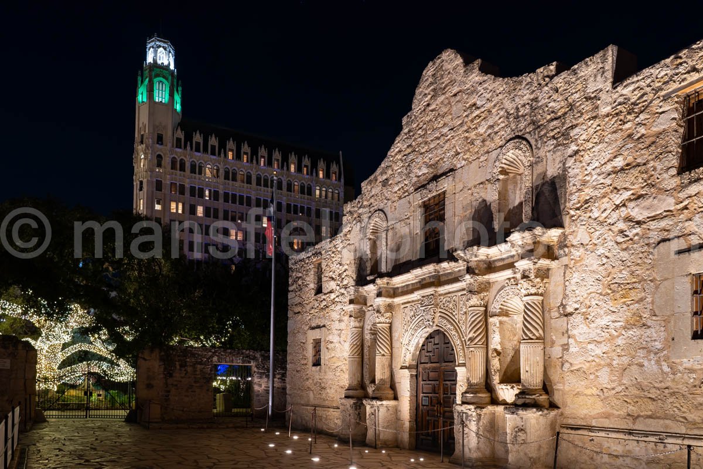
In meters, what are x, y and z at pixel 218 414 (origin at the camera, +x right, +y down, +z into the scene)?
(-4.67, 6.34, 22.66)

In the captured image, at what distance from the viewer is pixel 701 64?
8789mm

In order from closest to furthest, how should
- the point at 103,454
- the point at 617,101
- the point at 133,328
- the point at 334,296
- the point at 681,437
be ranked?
the point at 681,437 < the point at 617,101 < the point at 103,454 < the point at 334,296 < the point at 133,328

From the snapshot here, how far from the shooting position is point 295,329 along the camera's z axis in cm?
2075

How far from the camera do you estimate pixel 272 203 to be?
22.0 meters

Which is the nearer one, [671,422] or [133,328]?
[671,422]

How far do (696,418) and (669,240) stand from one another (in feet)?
7.78

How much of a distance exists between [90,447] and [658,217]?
12.2m

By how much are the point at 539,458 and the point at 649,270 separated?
11.2 feet

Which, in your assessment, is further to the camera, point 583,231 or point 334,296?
point 334,296

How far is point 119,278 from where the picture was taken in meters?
28.0

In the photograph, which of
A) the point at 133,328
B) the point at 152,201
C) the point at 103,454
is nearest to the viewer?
the point at 103,454

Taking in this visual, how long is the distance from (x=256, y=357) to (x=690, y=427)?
1635 cm

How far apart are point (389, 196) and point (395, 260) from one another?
1720 mm

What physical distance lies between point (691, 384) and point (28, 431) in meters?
16.2

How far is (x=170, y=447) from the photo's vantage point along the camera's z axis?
14312mm

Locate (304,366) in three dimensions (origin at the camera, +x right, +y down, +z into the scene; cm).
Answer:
(-145, 405, 1980)

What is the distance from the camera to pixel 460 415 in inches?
475

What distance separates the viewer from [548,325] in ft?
35.3

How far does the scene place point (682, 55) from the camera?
9102mm

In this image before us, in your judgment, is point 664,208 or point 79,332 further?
point 79,332

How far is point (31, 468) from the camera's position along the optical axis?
10.9 m

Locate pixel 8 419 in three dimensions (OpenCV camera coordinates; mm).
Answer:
(-4753, 2561, 8914)
